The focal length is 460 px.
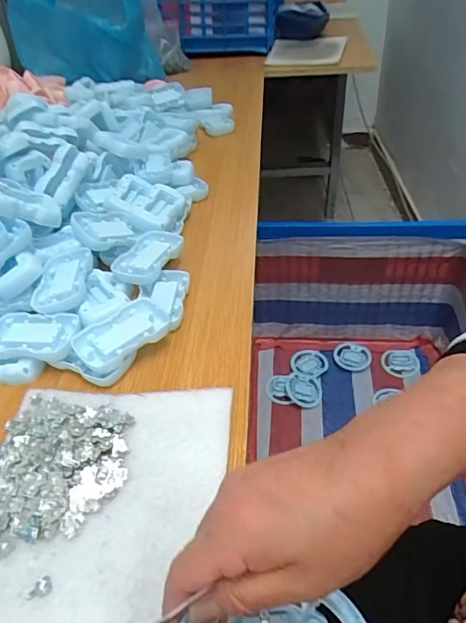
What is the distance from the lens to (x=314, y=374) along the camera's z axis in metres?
1.370

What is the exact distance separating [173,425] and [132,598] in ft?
0.419

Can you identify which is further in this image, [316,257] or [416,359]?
[416,359]

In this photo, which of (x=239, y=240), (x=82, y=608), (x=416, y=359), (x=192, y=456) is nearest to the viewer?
(x=82, y=608)

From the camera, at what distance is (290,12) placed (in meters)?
1.151

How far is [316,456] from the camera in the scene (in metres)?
0.238

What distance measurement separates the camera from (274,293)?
4.505ft

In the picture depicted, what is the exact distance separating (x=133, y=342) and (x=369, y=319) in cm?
109.3

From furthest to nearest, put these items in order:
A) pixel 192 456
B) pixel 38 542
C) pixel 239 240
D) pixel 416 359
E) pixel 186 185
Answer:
pixel 416 359 > pixel 186 185 > pixel 239 240 > pixel 192 456 > pixel 38 542

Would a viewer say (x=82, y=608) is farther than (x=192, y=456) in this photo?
No

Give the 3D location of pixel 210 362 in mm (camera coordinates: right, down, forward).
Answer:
(-22, 49, 449)

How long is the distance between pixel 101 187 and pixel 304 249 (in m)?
0.708

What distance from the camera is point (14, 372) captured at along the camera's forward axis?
0.442m

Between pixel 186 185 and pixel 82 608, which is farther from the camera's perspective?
pixel 186 185

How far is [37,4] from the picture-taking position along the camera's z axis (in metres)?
0.935

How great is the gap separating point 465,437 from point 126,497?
0.759 feet

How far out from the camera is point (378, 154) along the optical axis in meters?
2.177

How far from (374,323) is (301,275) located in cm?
29.2

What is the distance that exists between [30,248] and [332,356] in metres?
1.061

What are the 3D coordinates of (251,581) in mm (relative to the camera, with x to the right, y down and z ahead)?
(9, 127, 221)

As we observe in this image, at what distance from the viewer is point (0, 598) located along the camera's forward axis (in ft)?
0.973

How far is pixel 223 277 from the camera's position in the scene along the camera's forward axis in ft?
1.813

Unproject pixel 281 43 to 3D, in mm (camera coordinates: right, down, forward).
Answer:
(124, -688, 1185)
